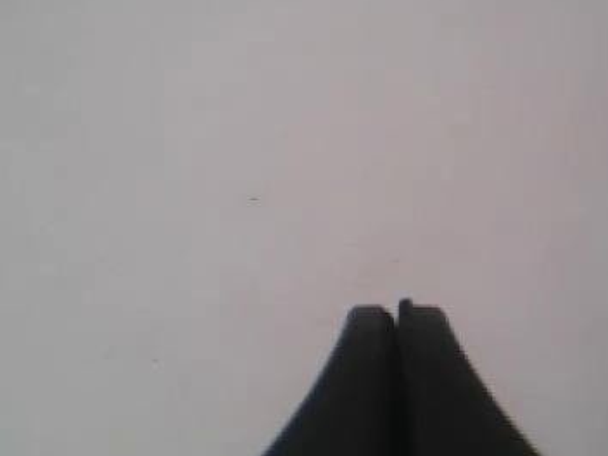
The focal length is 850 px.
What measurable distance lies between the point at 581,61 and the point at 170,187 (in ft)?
0.656

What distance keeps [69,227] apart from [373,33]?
0.586ft

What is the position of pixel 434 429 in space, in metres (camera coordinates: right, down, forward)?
(0.013, 0.020, 0.085)

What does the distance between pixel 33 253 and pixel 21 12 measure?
7.94 inches

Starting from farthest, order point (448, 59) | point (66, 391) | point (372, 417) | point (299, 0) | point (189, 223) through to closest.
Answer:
point (299, 0), point (448, 59), point (189, 223), point (66, 391), point (372, 417)

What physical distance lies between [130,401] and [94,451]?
0.019 m

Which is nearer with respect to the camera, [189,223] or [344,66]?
[189,223]

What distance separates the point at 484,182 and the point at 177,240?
129mm

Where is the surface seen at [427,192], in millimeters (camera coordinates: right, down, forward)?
(51, -14, 351)

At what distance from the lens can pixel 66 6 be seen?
0.504 metres

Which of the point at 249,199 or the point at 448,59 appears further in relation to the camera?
the point at 448,59

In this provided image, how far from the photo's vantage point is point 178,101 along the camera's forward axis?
42.4 cm

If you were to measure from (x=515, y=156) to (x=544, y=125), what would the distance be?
0.024 meters

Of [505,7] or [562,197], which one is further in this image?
[505,7]

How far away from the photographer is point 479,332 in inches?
11.64

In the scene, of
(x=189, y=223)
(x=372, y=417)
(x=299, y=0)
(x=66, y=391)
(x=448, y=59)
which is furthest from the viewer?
(x=299, y=0)

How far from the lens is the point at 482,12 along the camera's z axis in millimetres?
431

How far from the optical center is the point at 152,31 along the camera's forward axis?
471mm

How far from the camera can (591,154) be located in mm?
348

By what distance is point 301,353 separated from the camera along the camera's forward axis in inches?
12.05

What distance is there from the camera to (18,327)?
34.2 cm

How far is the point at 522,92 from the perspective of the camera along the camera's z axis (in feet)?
1.256

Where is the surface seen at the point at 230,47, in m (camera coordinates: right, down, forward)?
(-0.039, -0.096, 0.449)
